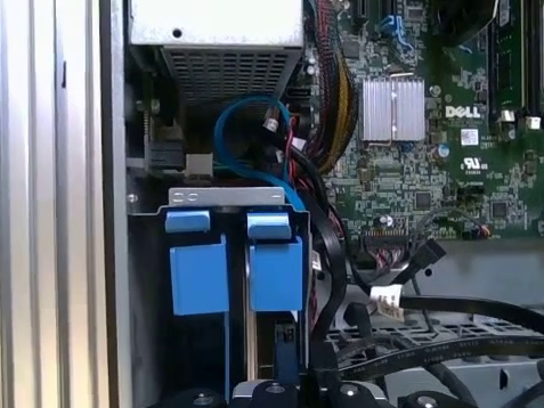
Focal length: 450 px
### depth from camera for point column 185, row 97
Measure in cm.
22.8cm

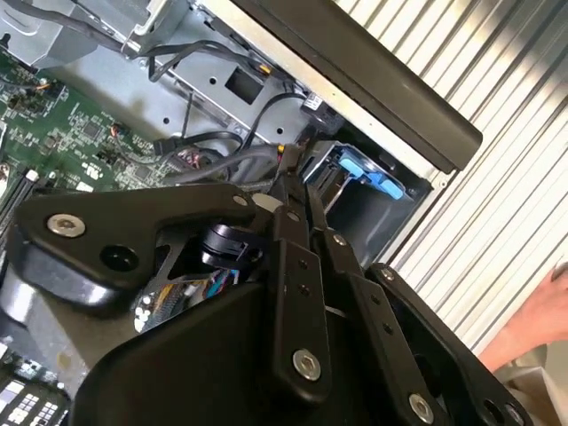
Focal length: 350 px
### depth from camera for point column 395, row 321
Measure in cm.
8.8cm

